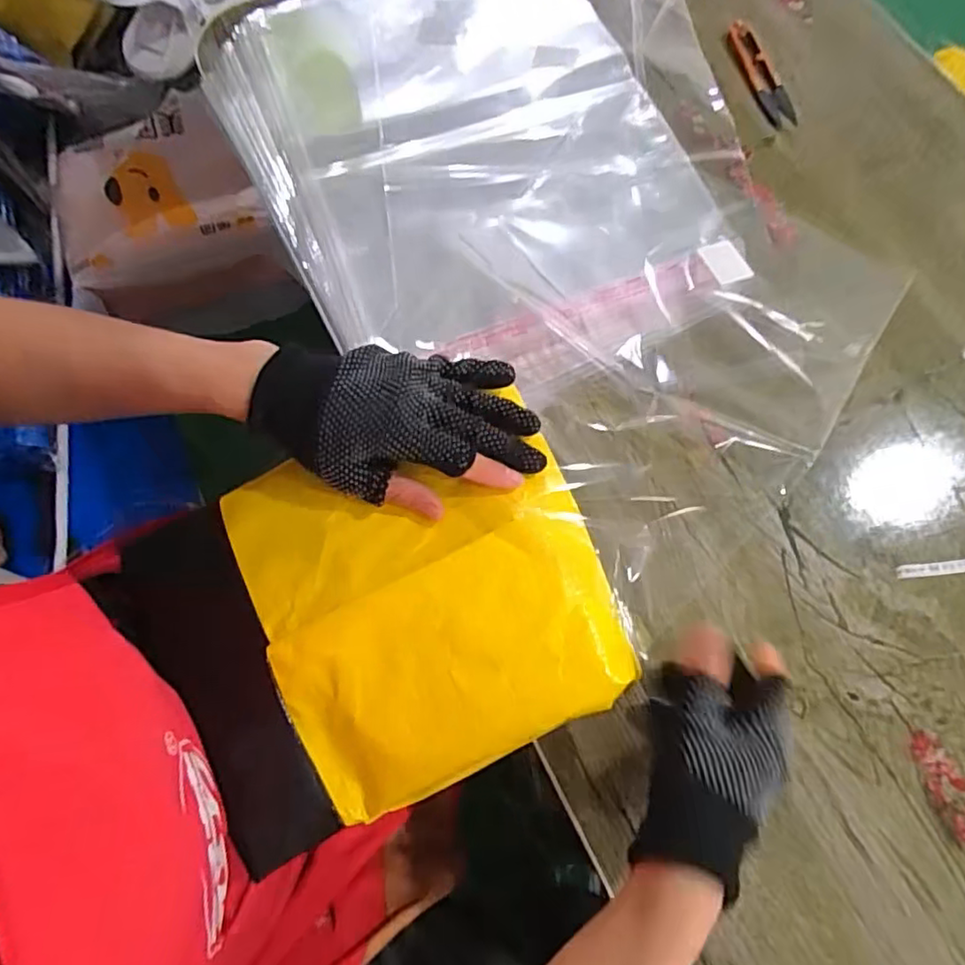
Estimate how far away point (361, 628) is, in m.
0.353
